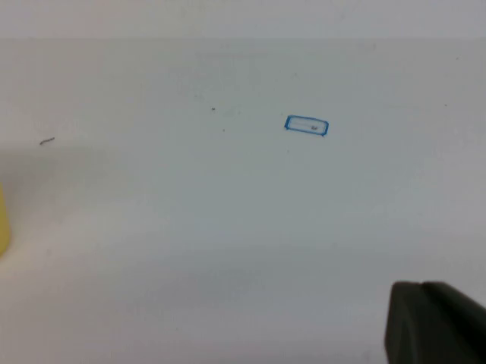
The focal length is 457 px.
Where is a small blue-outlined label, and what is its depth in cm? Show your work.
Position in the image: (307, 125)
Endpoints: (286, 120), (327, 128)
Apparent size = sqrt((327 - 286)^2 + (128 - 120)^2) = 42 px
Actual size: about 4.1 cm
Distance = focal length * actual size / apparent size = 457 * 4.1 / 42 = 44.6 cm
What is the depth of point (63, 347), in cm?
26.5
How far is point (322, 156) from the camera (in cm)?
40.9
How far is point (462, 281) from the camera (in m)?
0.318
